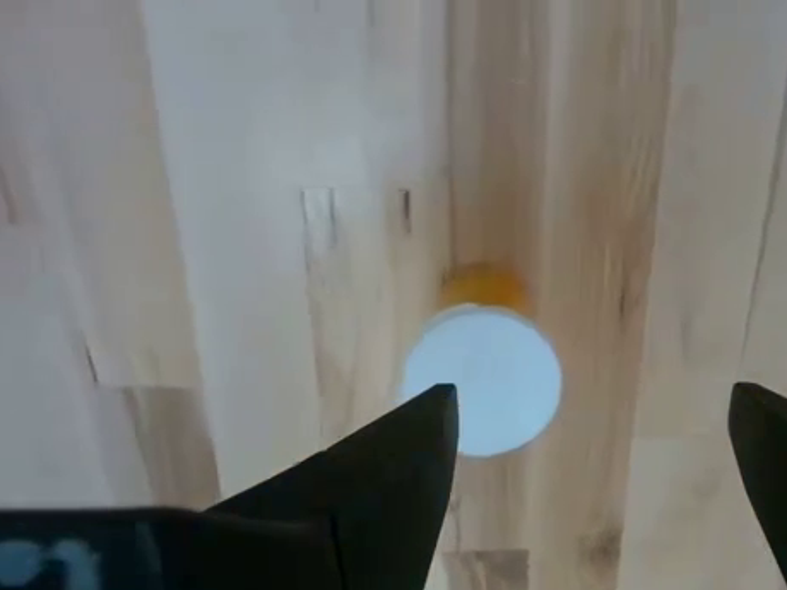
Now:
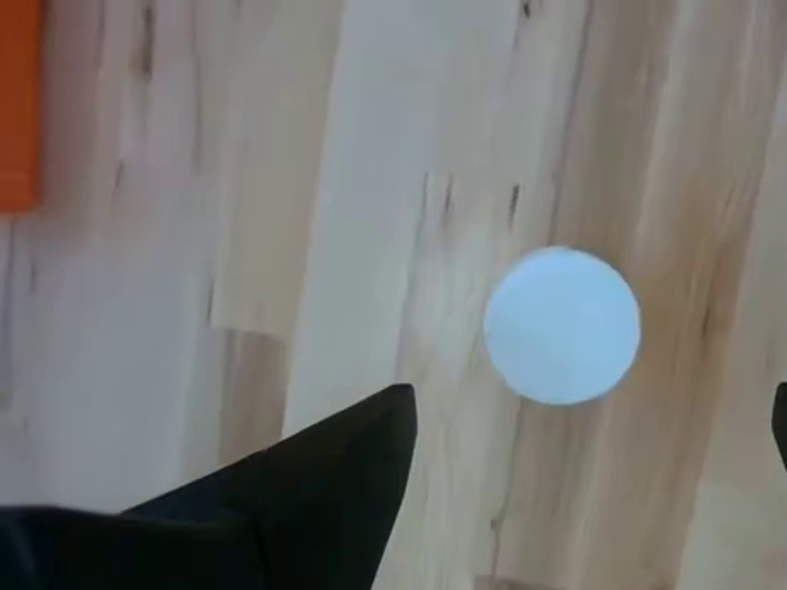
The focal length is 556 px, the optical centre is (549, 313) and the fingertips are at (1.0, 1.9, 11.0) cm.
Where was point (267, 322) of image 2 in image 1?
[167, 375]
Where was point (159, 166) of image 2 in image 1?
out of view
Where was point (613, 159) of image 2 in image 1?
[506, 145]
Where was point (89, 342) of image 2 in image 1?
out of view
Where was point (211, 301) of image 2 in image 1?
[92, 361]
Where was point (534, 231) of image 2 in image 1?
[434, 232]
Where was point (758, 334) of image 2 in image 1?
[673, 304]
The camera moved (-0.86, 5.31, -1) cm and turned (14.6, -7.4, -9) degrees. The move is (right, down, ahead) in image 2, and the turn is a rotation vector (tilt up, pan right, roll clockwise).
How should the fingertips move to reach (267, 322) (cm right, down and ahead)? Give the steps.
In image 1: (167, 375)
Lens distortion: small
With the camera's turn undone = (167, 375) rotated by (-14.6, 7.4, 9) degrees = (234, 459)
Disparity in y = 459 - 322 = 137 px
Pixels from centre = 459 - 313 = 146 px
Depth = (focal length * move down - pixels from centre * move ahead) / disparity = (556 * 5.31 - 146 * (-1)) / 137 = (2952.36 - (-146)) / 137 = 3098.36 / 137 = 22.6 cm
Right of the camera = (x - centre x) * depth / focal length = (267 - 549) * 22.6 / 556 = -11.5 cm
Down from the camera = (y - centre y) * depth / focal length = (322 - 313) * 22.6 / 556 = 0.4 cm
Offset = (right, down, depth) - fingertips = (-11.5, 0.4, 22.6) - (1.0, 1.9, 11.0) = (-12.5, -1.5, 11.6) cm
Would closing now pinch that exact spot? no
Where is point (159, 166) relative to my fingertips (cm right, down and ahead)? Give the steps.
In image 1: out of view, so can't triangulate
Depth ≈ 22.8 cm
Right of the camera ≈ -16.2 cm
Down from the camera ≈ -6.1 cm
Offset = (right, down, depth) - fingertips = (-16.2, -6.1, 22.8) - (1.0, 1.9, 11.0) = (-17.2, -8.0, 11.8) cm
Would closing now pinch that exact spot? no
